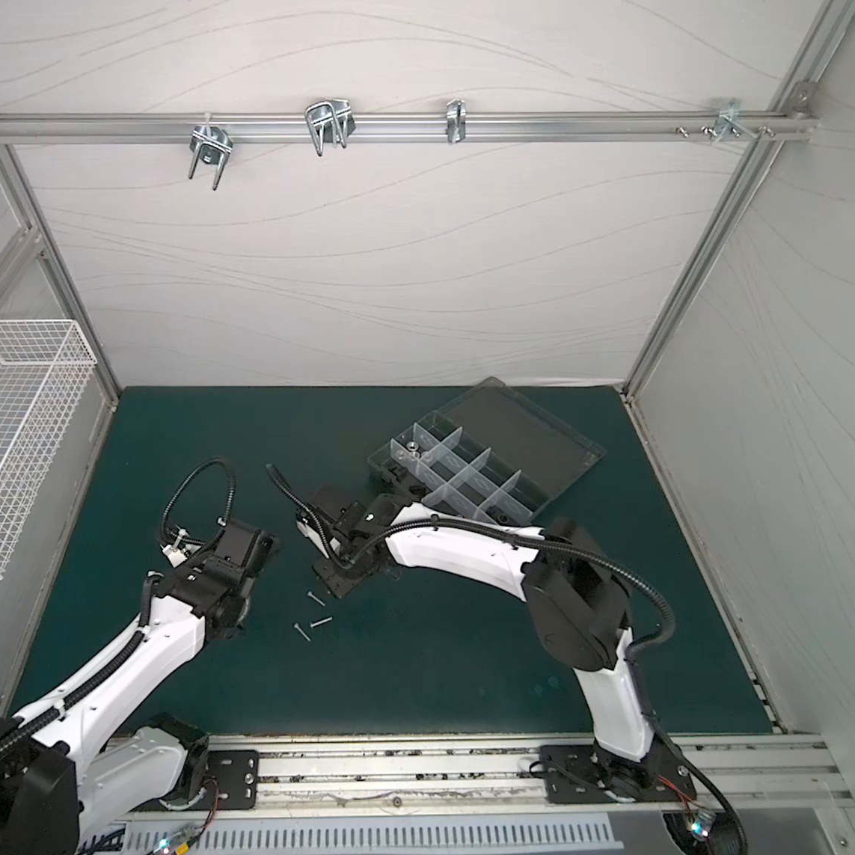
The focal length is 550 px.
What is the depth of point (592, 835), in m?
0.714
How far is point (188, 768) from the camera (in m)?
0.652
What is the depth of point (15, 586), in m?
0.908
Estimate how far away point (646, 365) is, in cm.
121.1
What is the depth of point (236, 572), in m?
0.653
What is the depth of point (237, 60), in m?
0.785
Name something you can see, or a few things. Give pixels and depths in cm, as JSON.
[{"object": "horizontal aluminium top rail", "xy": [305, 126], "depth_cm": 69.1}, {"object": "small metal bracket", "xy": [457, 130], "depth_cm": 80.3}, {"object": "right metal bracket with bolts", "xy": [729, 121], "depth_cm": 78.6}]
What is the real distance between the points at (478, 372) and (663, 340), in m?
0.387
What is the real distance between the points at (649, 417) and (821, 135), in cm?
59.7
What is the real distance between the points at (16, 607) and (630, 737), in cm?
92.0
